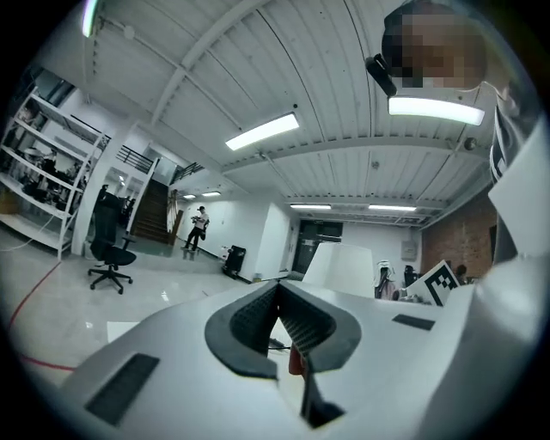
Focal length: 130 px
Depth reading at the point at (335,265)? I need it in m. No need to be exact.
About 0.3 m
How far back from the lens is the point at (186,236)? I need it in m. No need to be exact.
About 4.5 m
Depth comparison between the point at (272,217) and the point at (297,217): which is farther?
The point at (297,217)
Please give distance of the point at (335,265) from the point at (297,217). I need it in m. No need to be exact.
About 5.0 m
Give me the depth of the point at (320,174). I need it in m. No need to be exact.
About 2.8 m
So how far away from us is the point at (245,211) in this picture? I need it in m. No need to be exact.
About 4.0 m
